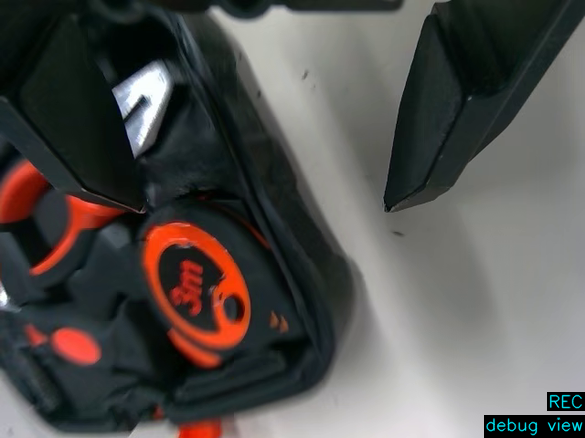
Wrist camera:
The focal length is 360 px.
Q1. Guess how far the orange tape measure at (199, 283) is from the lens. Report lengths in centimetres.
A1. Maybe 12.0 cm.

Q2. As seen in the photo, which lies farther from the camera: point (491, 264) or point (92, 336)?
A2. I'd go with point (92, 336).

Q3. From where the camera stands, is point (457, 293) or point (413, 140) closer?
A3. Point (413, 140) is closer.

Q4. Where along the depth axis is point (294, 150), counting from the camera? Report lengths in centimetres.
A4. Estimated at 12.0 cm.

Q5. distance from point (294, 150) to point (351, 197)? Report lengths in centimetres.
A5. The distance is about 2.4 cm.

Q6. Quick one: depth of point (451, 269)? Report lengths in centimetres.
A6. Somewhere near 10.9 cm.

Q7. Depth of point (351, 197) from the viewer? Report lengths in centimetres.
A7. Its depth is about 11.6 cm.

